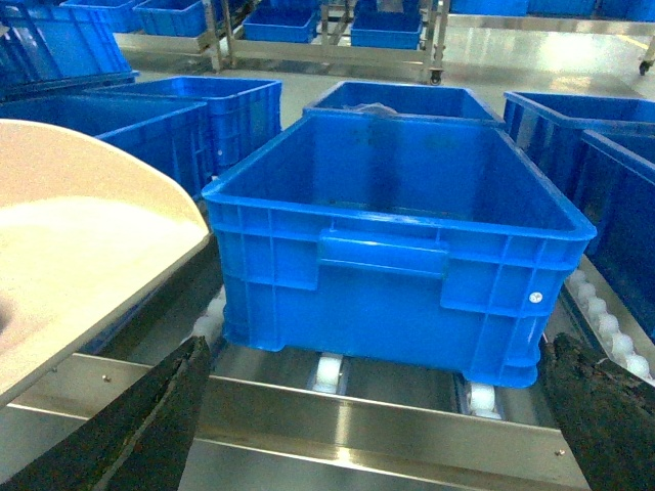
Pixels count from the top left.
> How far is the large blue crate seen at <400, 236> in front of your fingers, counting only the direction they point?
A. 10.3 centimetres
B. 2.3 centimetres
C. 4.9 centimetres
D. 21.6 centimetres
D
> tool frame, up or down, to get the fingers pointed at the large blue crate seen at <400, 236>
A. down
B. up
A
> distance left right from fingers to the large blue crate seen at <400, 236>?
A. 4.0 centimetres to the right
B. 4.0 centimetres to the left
A
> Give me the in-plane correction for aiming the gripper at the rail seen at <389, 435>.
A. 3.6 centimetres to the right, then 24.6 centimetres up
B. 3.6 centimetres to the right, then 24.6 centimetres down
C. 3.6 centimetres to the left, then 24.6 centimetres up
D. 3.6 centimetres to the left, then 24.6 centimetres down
B
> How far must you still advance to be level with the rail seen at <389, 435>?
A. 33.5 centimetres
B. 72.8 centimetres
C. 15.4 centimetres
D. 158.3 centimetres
C
